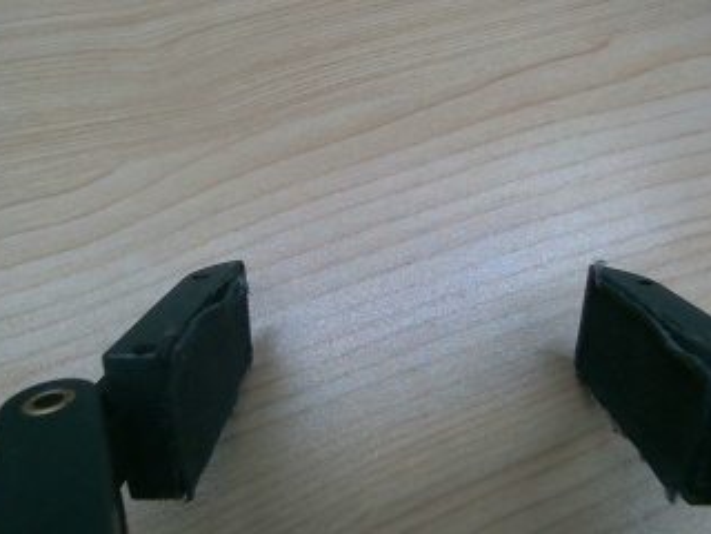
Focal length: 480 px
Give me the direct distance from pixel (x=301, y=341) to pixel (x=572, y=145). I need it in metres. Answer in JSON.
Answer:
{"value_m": 0.098}
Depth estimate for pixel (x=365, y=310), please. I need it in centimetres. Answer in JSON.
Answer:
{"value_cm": 11.9}
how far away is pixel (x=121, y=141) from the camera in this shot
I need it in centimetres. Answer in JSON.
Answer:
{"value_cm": 13.9}
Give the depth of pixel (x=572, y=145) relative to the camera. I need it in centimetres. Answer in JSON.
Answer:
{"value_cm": 14.2}
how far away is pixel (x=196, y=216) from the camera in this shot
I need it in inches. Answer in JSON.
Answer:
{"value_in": 5.1}
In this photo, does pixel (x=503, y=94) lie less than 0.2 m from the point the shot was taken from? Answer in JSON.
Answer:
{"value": true}
